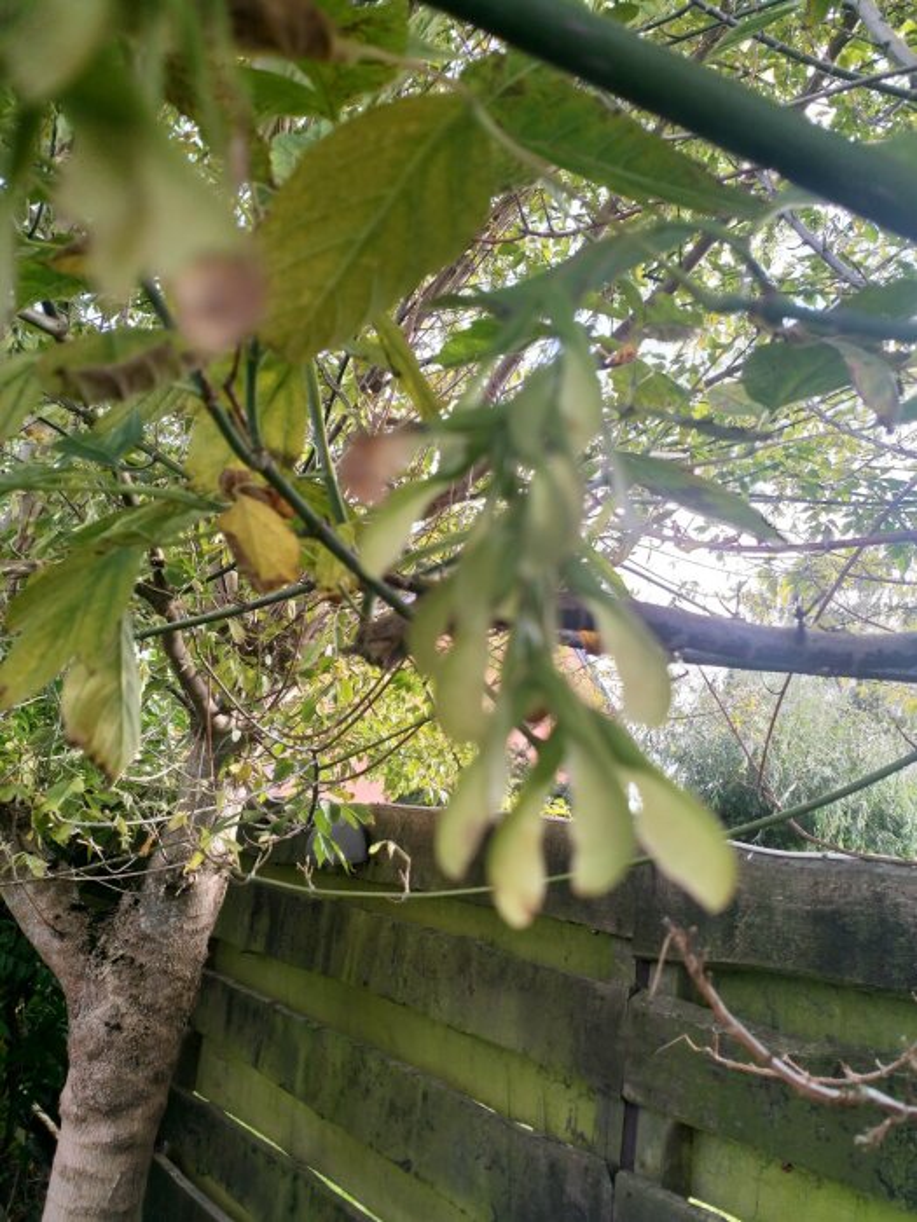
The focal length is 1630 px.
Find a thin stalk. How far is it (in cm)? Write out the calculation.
Position in the image: (324, 446)
Edge pixels: (308, 362), (339, 524)
Apparent size = √((339 - 308)² + (524 - 362)²) = 165 px
Real size ≈ 6.0 cm
Depth = focal length × real size / apparent size = 1630 × 6.0 / 165 = 59.3 cm
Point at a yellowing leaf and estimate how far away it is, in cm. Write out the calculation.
Position in the image: (376, 224)
Edge pixels: (268, 339), (467, 109)
Apparent size = √((467 - 268)² + (339 - 109)²) = 304 px
Real size ≈ 8.0 cm
Depth = focal length × real size / apparent size = 1630 × 8.0 / 304 = 42.9 cm
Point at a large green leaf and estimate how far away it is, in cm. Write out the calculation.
Position in the image: (599, 140)
Edge pixels: (470, 74), (760, 213)
Apparent size = √((760 - 470)² + (213 - 74)²) = 322 px
Real size ≈ 9.0 cm
Depth = focal length × real size / apparent size = 1630 × 9.0 / 322 = 45.6 cm
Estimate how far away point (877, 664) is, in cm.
67.5
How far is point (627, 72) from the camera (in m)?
0.40
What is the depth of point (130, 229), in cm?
34.2
